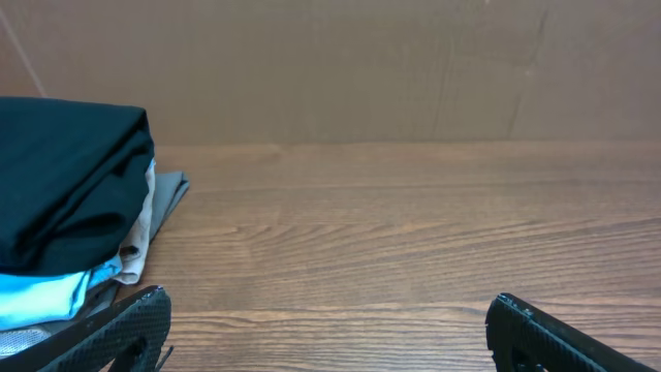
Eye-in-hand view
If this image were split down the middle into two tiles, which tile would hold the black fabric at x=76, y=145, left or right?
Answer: Left
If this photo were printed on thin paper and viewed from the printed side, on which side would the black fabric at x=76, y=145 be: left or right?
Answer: Left
